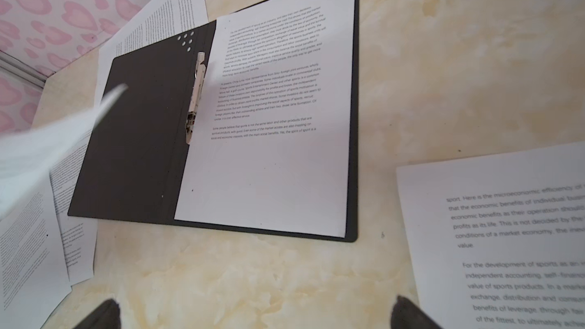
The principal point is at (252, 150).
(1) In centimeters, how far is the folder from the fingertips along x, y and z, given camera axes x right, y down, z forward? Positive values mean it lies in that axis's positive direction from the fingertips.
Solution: (-18.8, -6.2, 35.0)
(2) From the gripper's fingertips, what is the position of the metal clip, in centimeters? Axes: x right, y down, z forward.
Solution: (-7.4, -12.5, 27.8)
